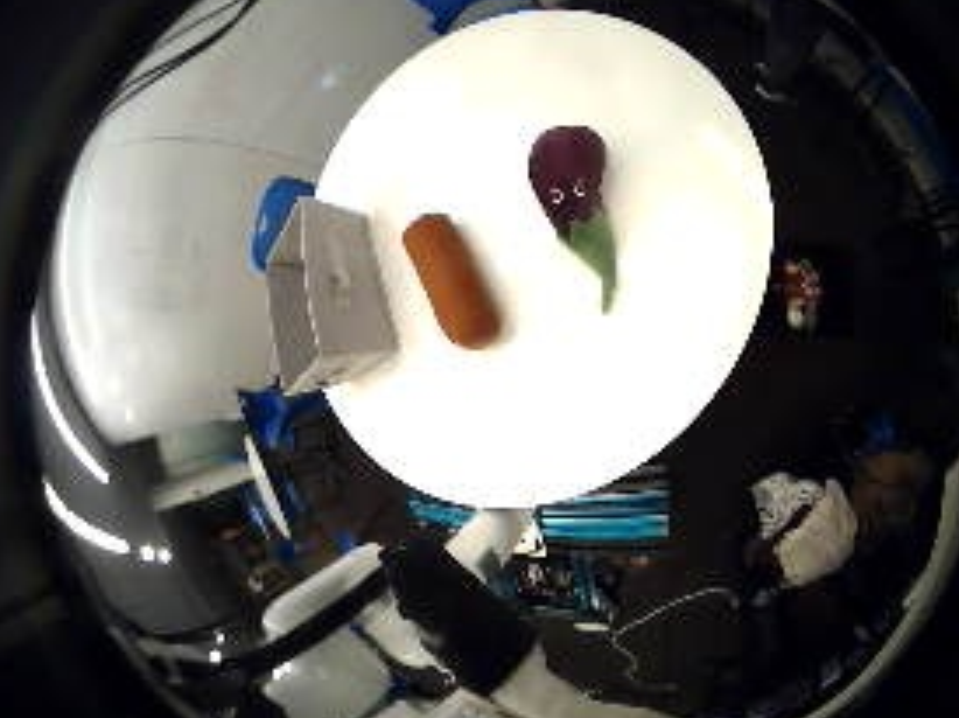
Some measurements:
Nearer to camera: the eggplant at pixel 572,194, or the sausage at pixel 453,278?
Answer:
The eggplant, by the look of it.
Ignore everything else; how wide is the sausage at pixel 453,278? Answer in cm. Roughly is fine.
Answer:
Around 7 centimeters, I'd say.
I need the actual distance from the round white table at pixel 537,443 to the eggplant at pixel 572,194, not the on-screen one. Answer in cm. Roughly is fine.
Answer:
About 32 centimeters, straight-line.
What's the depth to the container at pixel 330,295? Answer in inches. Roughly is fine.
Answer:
15 inches.
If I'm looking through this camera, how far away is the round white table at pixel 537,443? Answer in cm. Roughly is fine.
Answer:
The round white table at pixel 537,443 sits about 37 centimeters away.
